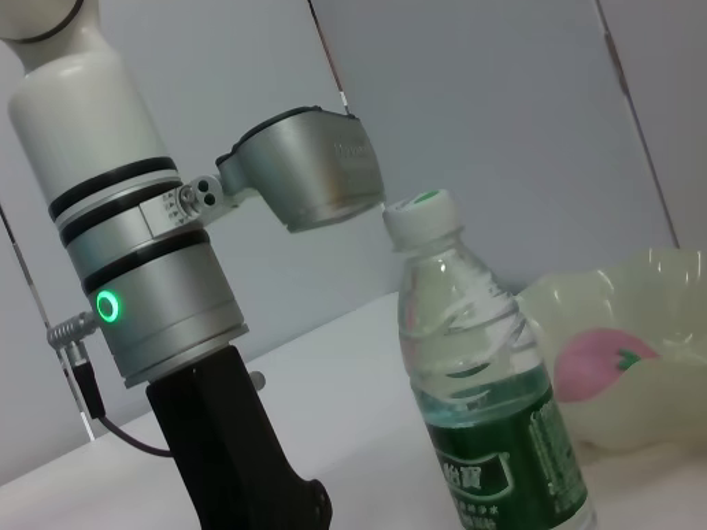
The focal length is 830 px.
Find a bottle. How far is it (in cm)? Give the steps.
Position in the image: (470, 355)
Edges: (416, 394), (538, 350)
Size in the image = sqrt((538 - 416)**2 + (394 - 350)**2) = 130 px
Real size ~ 5.8 cm
Distance from the camera = focal length * real size / size in the image = 830 * 5.8 / 130 = 37.0 cm
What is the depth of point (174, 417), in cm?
36.3
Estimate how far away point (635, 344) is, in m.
0.477
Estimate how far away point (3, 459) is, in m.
0.828
